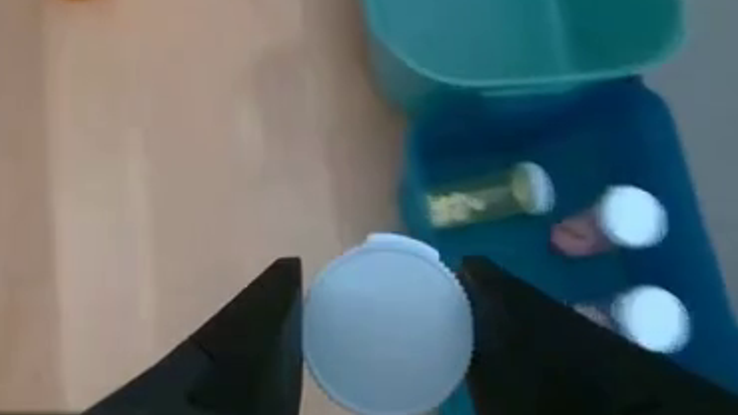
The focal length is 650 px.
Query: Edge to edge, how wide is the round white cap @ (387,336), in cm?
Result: 2.6 centimeters
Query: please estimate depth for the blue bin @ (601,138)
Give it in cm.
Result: 33.6 centimeters
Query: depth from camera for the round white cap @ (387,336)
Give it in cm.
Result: 9.7 centimeters
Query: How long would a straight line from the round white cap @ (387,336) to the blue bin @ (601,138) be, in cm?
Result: 28.0 centimeters
